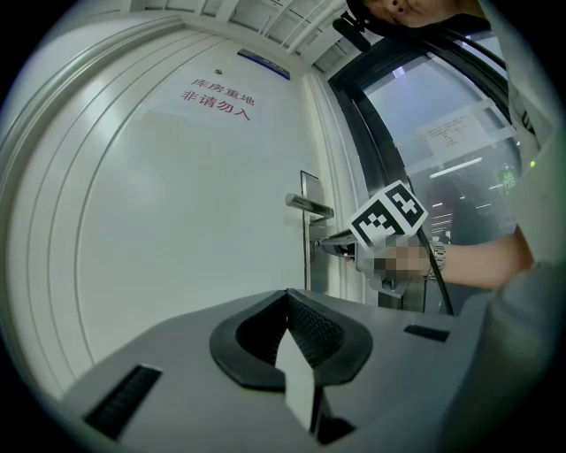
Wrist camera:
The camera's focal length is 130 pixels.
What distance separates the lock plate from the camera? ~30.3 cm
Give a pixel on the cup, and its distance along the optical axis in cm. Cup not visible
How far apart are the point at (355, 203) and the point at (236, 258) in real space, point to point? ~37.8 cm
